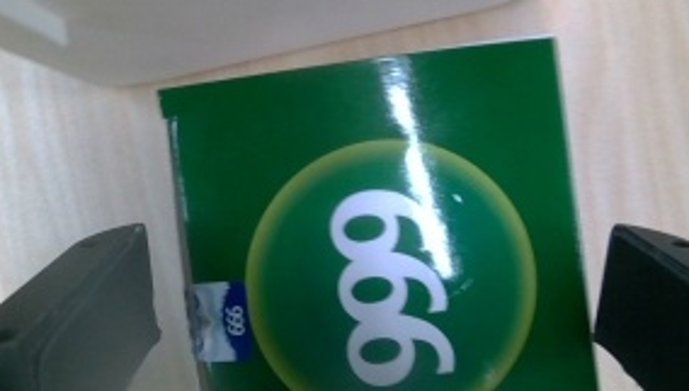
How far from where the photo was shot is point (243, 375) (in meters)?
0.099

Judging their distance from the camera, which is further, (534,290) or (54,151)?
(54,151)

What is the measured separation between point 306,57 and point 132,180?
71 mm

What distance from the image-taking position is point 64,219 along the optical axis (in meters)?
0.174

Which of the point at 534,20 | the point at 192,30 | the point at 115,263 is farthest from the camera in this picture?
the point at 534,20

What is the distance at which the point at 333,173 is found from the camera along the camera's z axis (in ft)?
0.322

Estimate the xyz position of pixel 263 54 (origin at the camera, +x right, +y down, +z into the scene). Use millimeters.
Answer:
(-25, -44, 165)

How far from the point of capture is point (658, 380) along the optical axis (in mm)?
82

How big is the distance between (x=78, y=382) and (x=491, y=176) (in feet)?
0.245

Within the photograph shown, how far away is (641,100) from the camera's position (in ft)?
0.556

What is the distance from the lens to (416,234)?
98 mm

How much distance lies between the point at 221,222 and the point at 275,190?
1.2cm

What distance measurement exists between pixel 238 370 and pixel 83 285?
37 millimetres

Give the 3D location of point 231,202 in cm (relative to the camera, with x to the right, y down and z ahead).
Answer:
(-2.1, 0.1, 9.8)

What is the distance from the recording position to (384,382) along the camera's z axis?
9.8 centimetres

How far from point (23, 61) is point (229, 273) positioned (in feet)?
0.424

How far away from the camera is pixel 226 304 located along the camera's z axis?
9.9cm

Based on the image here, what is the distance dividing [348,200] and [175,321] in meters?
0.103

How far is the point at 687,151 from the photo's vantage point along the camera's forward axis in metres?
0.169

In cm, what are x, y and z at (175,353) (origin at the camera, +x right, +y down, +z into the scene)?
(-5.7, 5.3, 17.3)

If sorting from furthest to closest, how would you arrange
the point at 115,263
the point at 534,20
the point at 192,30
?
the point at 534,20, the point at 192,30, the point at 115,263

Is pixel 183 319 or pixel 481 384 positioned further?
pixel 183 319

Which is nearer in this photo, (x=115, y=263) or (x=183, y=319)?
(x=115, y=263)
